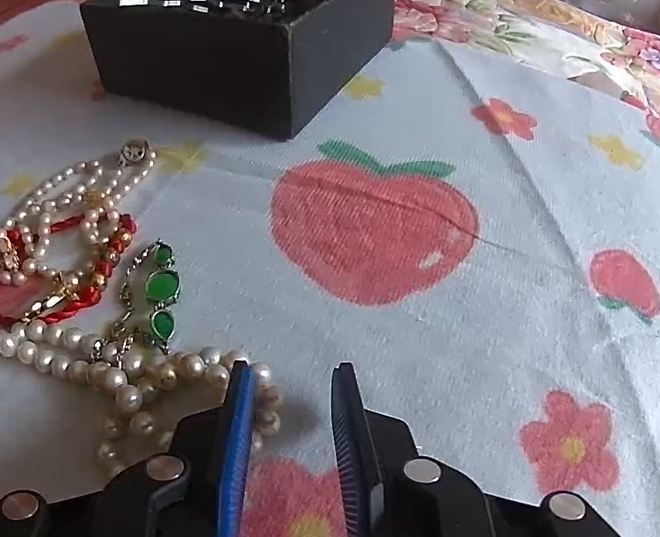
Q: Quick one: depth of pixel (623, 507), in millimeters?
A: approx. 110 millimeters
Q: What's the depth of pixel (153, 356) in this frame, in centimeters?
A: approx. 13.4 centimeters
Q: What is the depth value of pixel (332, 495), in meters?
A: approx. 0.116 meters
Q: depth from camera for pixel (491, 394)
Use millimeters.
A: approx. 135 millimeters
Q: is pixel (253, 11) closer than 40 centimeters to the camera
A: yes
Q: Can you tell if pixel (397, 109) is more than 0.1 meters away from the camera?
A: yes
